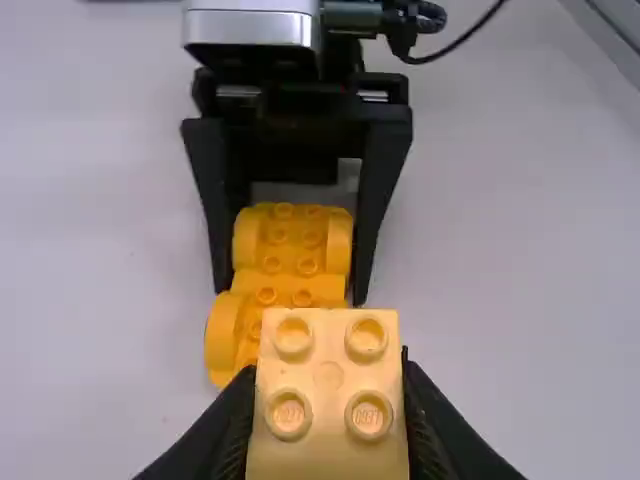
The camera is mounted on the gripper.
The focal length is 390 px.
Please compare the paler yellow block located at 330,440 and the spot at pixel 156,410 and say which is nearer to the camera.
paler yellow block located at 330,440
How far is the spot at pixel 347,224 from me, looking through this camera? Answer in centimeters. Digits only.
17.7
Tell me the distance from the viewpoint to the spot at pixel 45,75. Answer in centimeters. Digits only.
31.4
Which lies at a shorter distance from the camera: the spot at pixel 70,263 or the spot at pixel 577,147?
spot at pixel 70,263
What's the range from the camera to the spot at pixel 28,59? Answer in centimeters. Digits only.
32.8
what is distance between the paler yellow block located at 330,440 and the spot at pixel 577,147
Answer in centimeters. Digits only.
27.8
What's the 3D distance the spot at pixel 347,224 to the spot at pixel 28,59? Answer in centimeters. Digits only.
33.7
